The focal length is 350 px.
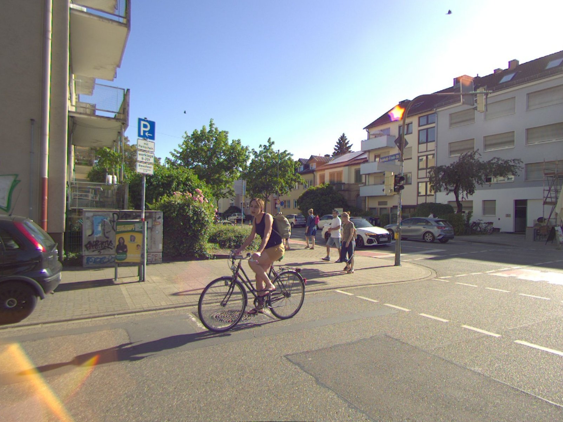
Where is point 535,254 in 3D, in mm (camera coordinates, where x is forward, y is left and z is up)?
(13177, -9594, -1592)

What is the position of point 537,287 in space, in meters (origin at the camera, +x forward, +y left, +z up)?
(7.62, -5.58, -1.60)

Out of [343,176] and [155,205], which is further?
[343,176]

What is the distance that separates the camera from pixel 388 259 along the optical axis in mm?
12123

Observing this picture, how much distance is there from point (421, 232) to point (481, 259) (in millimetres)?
8316

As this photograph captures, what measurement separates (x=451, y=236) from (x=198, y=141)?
81.3 ft

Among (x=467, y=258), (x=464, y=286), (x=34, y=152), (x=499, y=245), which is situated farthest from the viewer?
(x=499, y=245)

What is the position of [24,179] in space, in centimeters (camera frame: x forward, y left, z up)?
(832, 623, 74)

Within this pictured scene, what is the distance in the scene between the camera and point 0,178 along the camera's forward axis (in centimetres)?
807

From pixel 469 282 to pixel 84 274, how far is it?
889 centimetres

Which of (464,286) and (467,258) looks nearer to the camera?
(464,286)

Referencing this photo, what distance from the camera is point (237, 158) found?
107 ft

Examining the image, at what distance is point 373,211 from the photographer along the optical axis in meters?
43.6

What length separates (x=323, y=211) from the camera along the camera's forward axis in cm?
4181

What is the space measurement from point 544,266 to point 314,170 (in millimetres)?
44579

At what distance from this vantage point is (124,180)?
497 inches

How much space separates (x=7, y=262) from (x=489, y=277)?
10034mm

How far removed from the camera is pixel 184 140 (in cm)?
3232

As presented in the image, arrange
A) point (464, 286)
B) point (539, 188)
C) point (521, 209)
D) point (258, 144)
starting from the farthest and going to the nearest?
point (258, 144) → point (521, 209) → point (539, 188) → point (464, 286)

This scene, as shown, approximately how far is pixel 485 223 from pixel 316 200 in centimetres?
1839

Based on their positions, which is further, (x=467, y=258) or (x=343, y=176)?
(x=343, y=176)

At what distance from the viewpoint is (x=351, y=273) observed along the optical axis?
9.01 meters

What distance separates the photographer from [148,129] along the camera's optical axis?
7.68 metres
